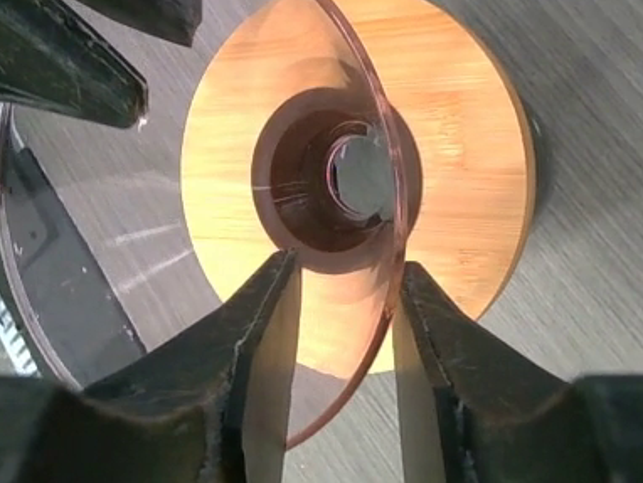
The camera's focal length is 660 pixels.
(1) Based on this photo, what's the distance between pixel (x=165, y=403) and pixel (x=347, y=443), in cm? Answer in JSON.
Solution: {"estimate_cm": 32.4}
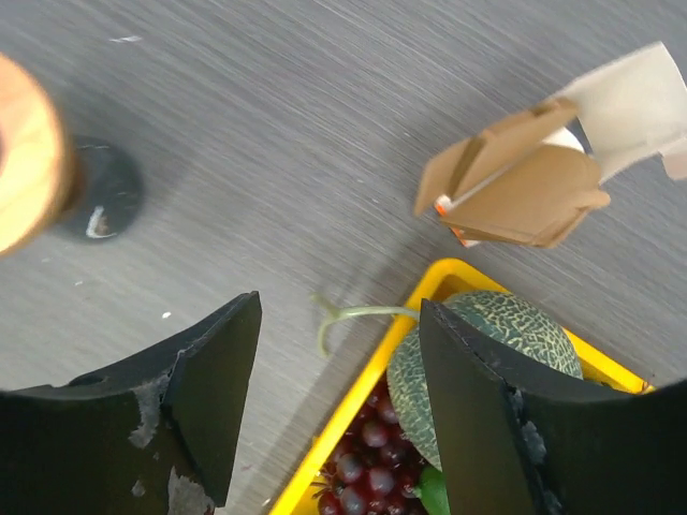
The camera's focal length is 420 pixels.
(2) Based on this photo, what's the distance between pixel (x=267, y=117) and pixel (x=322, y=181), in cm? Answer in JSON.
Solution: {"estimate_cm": 7.3}
